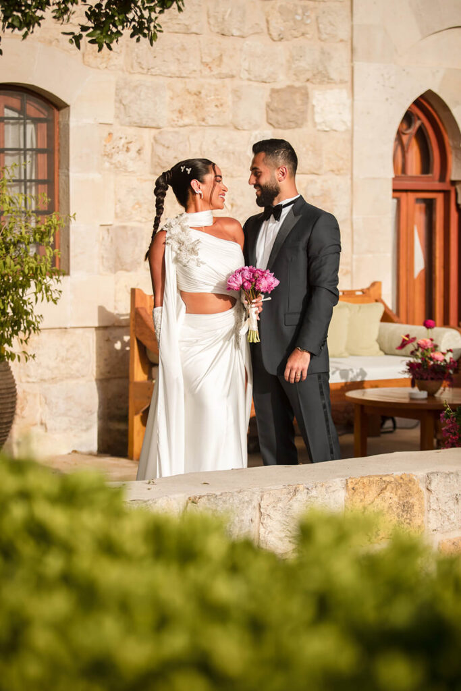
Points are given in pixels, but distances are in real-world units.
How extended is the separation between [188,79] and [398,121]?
8.46 feet

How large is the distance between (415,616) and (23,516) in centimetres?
55

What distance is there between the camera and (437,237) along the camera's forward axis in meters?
16.9

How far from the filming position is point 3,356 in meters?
10.3

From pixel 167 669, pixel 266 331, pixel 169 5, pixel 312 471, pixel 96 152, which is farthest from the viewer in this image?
pixel 96 152

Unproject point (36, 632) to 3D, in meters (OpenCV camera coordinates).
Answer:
(-0.17, 0.25, 1.46)

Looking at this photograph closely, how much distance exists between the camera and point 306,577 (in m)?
1.65

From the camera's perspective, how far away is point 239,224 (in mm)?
8312

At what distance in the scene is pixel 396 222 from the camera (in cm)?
1667

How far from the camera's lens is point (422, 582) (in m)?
1.74

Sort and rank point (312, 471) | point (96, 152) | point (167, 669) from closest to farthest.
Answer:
point (167, 669), point (312, 471), point (96, 152)

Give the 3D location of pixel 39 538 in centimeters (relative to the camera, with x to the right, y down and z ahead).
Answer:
(-22, 22, 187)

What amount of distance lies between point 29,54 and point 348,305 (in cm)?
368

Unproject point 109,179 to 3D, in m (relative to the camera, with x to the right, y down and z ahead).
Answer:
(-0.96, -1.31, 13.03)

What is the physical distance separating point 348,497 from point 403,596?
2857 mm

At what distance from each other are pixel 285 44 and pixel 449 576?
1282cm

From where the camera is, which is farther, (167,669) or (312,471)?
(312,471)

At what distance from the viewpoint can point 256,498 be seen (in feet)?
13.6

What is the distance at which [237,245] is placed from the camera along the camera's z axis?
318 inches

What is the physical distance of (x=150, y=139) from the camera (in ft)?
43.6

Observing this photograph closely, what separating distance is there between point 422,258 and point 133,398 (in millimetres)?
5544

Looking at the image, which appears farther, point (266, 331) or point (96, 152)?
point (96, 152)

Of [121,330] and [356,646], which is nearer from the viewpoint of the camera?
[356,646]
